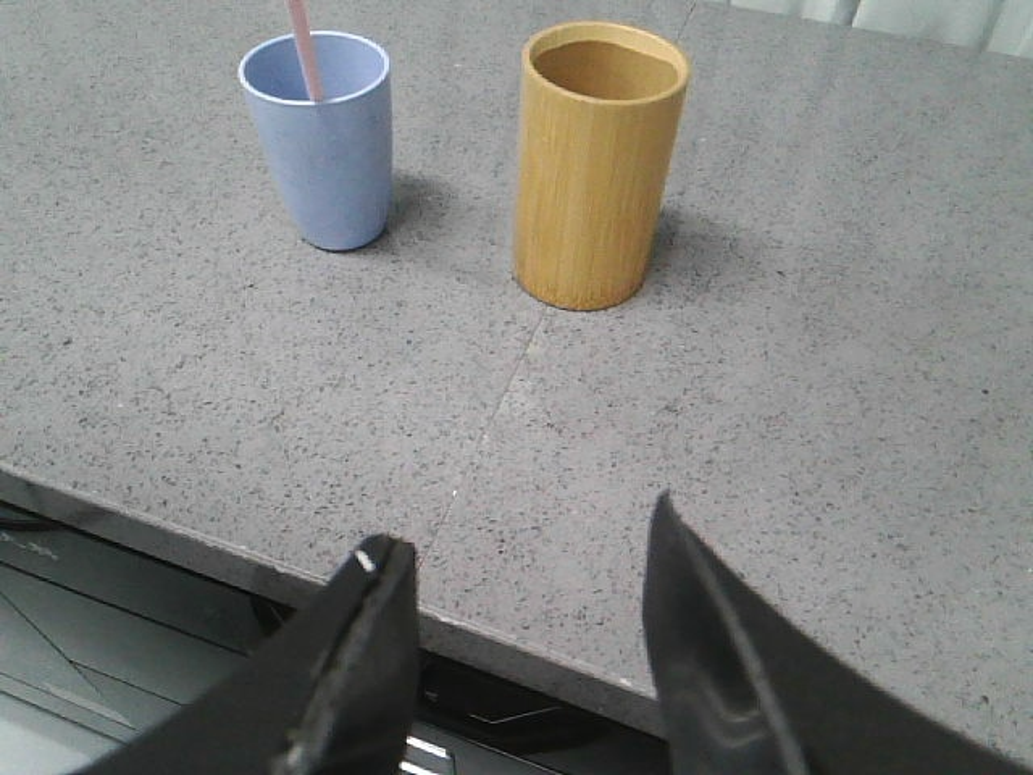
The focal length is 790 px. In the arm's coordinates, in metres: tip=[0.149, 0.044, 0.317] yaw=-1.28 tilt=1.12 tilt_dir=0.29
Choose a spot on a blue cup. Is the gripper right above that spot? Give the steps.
Blue cup: at (328, 149)
Spot straight below the gripper: below the picture
Gap right in the picture ≈ -0.100 m
Gap up in the picture ≈ 0.315 m
Picture right, in the arm's axes = (cos(yaw), sin(yaw)) = (cos(-1.28), sin(-1.28)) = (0.287, -0.958)
Picture up, in the arm's axes = (-sin(yaw), cos(yaw)) = (0.958, 0.287)
Move = gap right * picture right + gap up * picture up = -0.100 * (0.287, -0.958) + 0.315 * (0.958, 0.287) = (0.273, 0.186) m
Target = tip + move = (0.149, 0.044) + (0.273, 0.186) = (0.422, 0.230) m
Length of the move = sqrt(0.273^2 + 0.186^2) = 0.330 m
Lined up (within 0.02 m)? 0.330 >= 0.02, so no
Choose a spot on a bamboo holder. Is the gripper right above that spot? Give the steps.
Bamboo holder: at (604, 84)
Spot straight below the gripper: below the picture
Gap right in the picture ≈ 0.046 m
Gap up in the picture ≈ 0.349 m
Picture right, in the arm's axes = (cos(yaw), sin(yaw)) = (cos(-1.28), sin(-1.28)) = (0.287, -0.958)
Picture up, in the arm's axes = (-sin(yaw), cos(yaw)) = (0.958, 0.287)
Move = gap right * picture right + gap up * picture up = 0.046 * (0.287, -0.958) + 0.349 * (0.958, 0.287) = (0.348, 0.056) m
Target = tip + move = (0.149, 0.044) + (0.348, 0.056) = (0.497, 0.100) m
Length of the move = sqrt(0.348^2 + 0.056^2) = 0.352 m
Lined up (within 0.02 m)? 0.352 >= 0.02, so no
